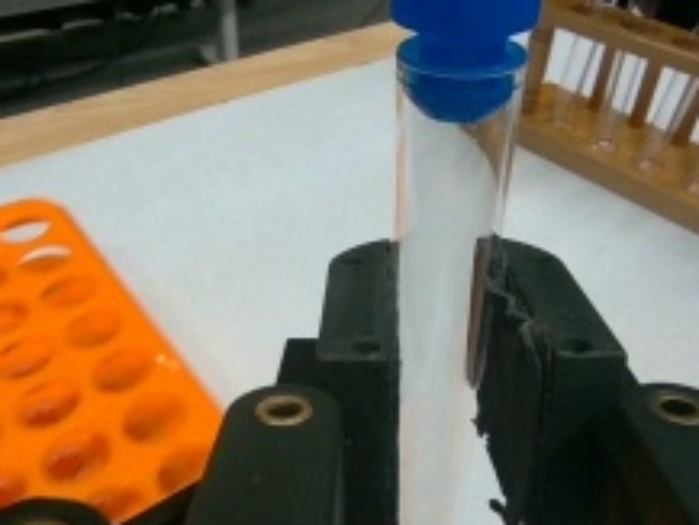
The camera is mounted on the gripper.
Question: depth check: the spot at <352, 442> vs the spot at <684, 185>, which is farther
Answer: The spot at <684, 185> is the farther one.

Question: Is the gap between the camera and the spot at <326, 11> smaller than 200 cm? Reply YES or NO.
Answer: NO

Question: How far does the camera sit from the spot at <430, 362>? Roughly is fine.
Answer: That's 9 cm.

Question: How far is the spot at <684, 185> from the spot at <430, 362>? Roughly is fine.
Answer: Approximately 34 cm.

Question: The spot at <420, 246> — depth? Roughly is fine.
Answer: Estimated at 8 cm.

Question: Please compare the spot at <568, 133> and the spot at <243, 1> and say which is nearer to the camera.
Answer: The spot at <568, 133>.

